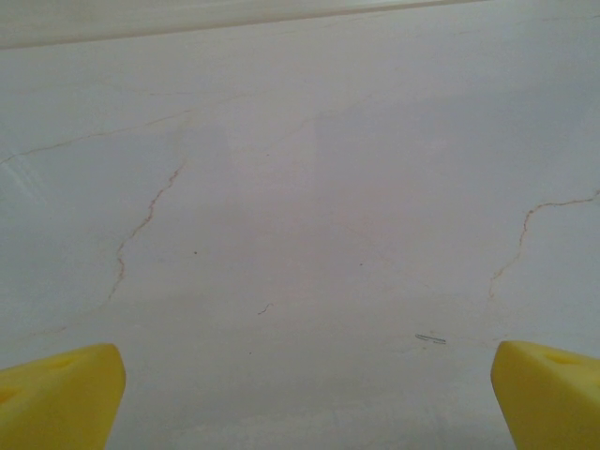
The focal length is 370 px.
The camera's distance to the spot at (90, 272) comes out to 19 cm.
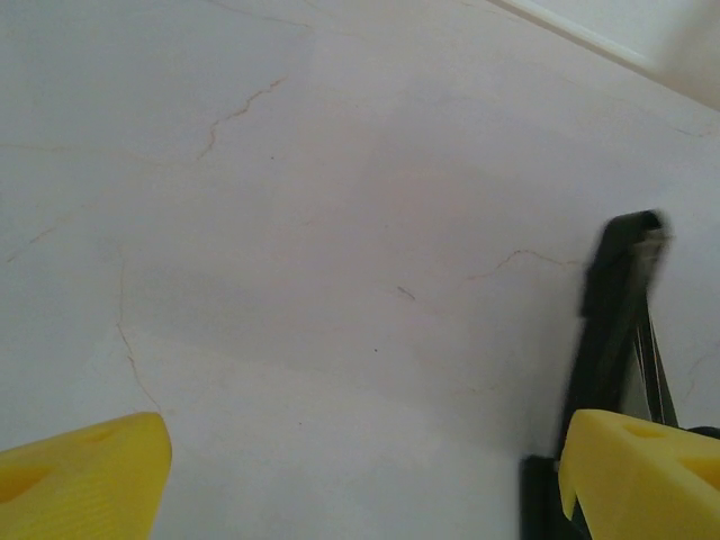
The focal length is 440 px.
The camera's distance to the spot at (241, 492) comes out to 20 cm.
